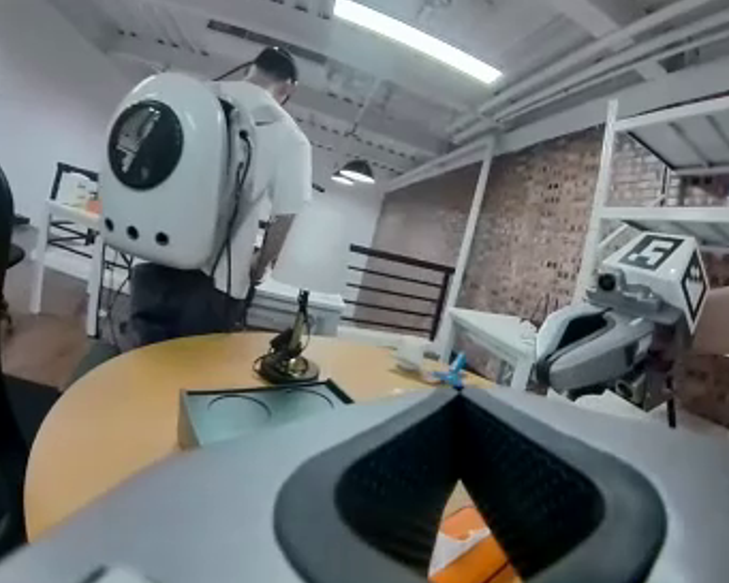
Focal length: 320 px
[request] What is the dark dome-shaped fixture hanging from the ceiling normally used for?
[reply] Lighting the room.
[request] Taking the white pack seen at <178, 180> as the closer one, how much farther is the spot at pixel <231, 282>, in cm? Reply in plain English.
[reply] Measured from the camera, the spot at pixel <231, 282> sits behind the white pack seen at <178, 180> by 26.9 centimeters.
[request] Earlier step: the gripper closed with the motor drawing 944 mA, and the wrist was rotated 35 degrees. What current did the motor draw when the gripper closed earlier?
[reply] 944 mA
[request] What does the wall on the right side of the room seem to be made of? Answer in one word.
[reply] Brick
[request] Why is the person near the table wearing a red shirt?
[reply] The shirt is white, not red.
